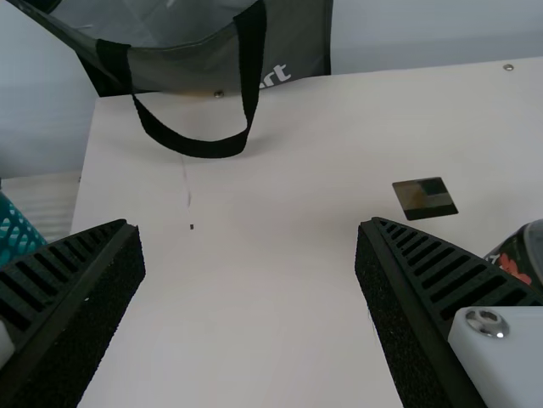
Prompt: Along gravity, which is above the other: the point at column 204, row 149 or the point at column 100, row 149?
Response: The point at column 204, row 149

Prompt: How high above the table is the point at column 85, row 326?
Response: 0.232 m

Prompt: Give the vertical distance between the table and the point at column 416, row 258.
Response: 0.228 m

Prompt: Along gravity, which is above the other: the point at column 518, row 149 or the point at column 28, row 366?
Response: The point at column 28, row 366

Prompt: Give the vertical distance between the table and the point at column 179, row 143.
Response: 0.062 m

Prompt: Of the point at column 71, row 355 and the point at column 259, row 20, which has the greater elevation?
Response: The point at column 71, row 355

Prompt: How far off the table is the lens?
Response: 0.317 m

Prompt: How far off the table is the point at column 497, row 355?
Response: 0.253 m

